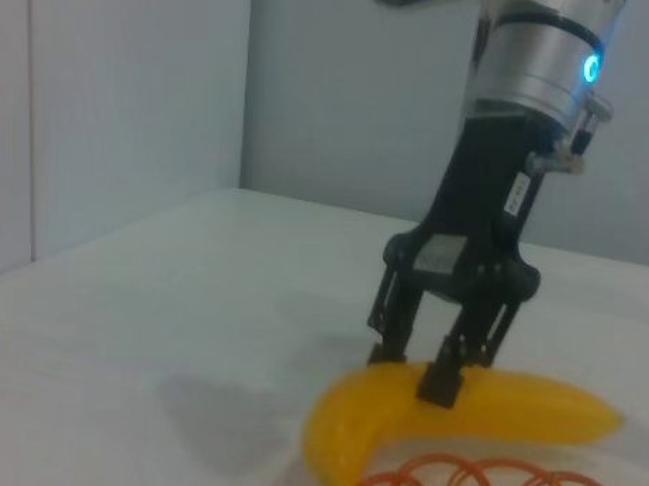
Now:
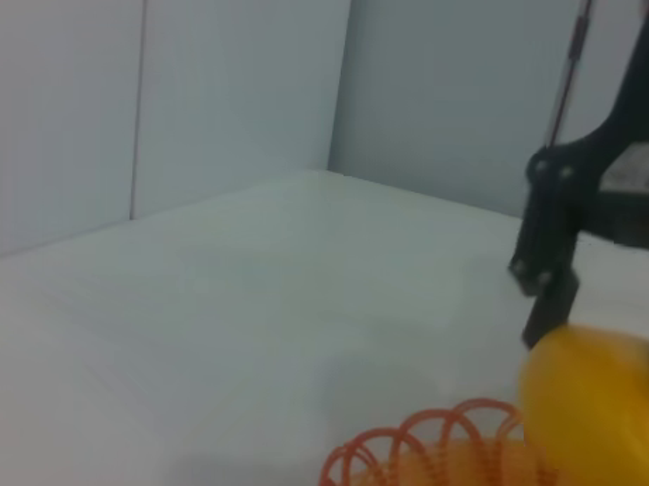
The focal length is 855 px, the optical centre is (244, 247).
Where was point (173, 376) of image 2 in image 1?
[89, 449]
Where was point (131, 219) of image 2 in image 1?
[33, 260]
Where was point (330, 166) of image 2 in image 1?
[241, 181]
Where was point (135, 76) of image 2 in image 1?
[24, 108]
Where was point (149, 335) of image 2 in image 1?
[59, 401]
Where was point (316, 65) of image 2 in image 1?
[217, 80]
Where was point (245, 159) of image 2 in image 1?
[152, 184]
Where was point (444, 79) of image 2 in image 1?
[349, 87]
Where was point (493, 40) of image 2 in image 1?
[395, 44]
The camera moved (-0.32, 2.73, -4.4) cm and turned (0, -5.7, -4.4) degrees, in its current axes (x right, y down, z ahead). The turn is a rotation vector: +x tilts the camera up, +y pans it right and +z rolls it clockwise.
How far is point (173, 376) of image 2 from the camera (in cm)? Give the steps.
Match in image 1: (89, 449)
Lens distortion: small
Corrected for the turn = (89, 449) rotated by (0, 5.7, 4.4) degrees = (161, 437)
Shift in y = 437 - 376 = 61 px
Pixels from centre = 437 - 247 = 190 px
Depth = (focal length * move down - pixels from centre * move ahead) / shift = (855 * 2.73 - 190 * (-4.4)) / 61 = (2334.15 - (-836)) / 61 = 3170.15 / 61 = 52.0 cm
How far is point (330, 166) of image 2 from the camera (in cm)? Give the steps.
Match in image 1: (241, 181)
Lens distortion: small
Corrected for the turn = (241, 181) rotated by (0, 5.7, 4.4) degrees = (331, 184)
Shift in y = 184 - 166 = 18 px
Pixels from centre = 184 - 247 = -63 px
Depth = (focal length * move down - pixels from centre * move ahead) / shift = (855 * 2.73 - (-63) * (-4.4)) / 18 = (2334.15 - 277.2) / 18 = 2056.95 / 18 = 114.3 cm
